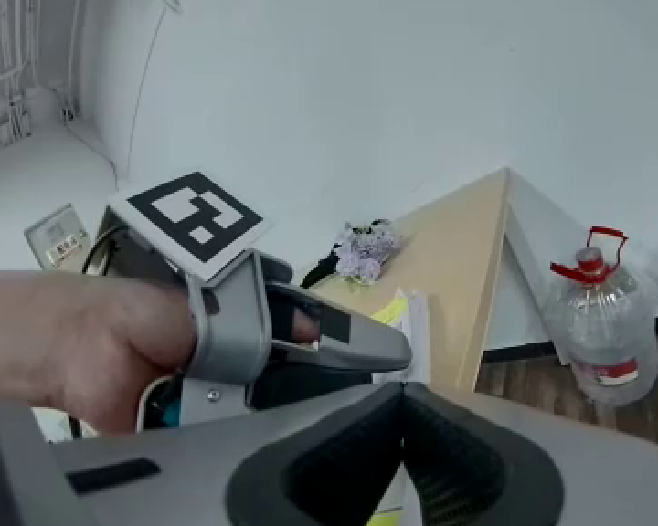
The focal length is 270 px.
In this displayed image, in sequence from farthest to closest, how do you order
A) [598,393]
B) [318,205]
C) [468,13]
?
1. [318,205]
2. [598,393]
3. [468,13]

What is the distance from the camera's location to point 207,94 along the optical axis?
106.7 centimetres

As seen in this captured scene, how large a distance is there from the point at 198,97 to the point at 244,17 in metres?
0.446

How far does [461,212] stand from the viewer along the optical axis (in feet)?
1.697

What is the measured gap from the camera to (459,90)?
0.546 m

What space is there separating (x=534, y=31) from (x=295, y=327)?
0.723m

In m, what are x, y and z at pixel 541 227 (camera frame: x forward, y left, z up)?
(0.586, -0.558, 0.094)

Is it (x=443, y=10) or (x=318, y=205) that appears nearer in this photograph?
(x=443, y=10)

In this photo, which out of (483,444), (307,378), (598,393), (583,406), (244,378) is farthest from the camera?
(583,406)

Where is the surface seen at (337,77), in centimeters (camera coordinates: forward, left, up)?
(71.8, 0.0, 53.4)

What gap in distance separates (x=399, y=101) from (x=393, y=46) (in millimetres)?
145

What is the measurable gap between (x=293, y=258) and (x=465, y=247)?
998 millimetres

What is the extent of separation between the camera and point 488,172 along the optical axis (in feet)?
2.008

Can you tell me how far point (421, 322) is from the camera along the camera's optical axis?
0.955 feet

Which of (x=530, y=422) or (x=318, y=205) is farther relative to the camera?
(x=318, y=205)

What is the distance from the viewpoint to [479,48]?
1.520ft

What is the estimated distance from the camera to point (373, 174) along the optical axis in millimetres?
829

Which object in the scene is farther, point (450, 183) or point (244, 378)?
point (450, 183)

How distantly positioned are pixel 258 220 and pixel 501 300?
0.902 m

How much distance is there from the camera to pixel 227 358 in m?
0.113

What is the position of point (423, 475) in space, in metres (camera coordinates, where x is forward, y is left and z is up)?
(0.083, -0.030, -0.079)

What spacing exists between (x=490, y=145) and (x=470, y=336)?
0.571 m

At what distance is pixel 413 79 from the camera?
0.598 metres
